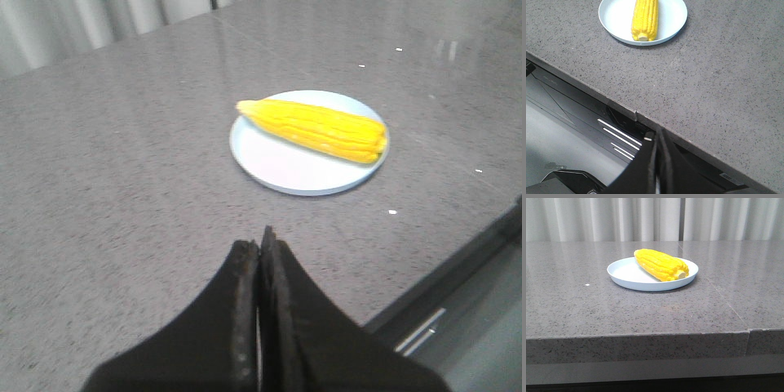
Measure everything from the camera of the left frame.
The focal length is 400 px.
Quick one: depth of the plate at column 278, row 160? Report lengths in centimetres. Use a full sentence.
Looking through the camera, the plate at column 278, row 160 is about 46.0 centimetres away.
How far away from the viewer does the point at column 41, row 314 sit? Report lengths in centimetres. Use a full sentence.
The point at column 41, row 314 sits 34.9 centimetres from the camera.
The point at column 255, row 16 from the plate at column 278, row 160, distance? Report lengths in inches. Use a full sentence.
The straight-line distance between the point at column 255, row 16 and the plate at column 278, row 160 is 16.1 inches.
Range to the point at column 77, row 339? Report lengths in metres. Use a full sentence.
In camera coordinates, the point at column 77, row 339 has a depth of 0.330 metres.
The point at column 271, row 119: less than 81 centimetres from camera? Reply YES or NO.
YES.
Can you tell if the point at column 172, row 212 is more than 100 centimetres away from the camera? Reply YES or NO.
NO.
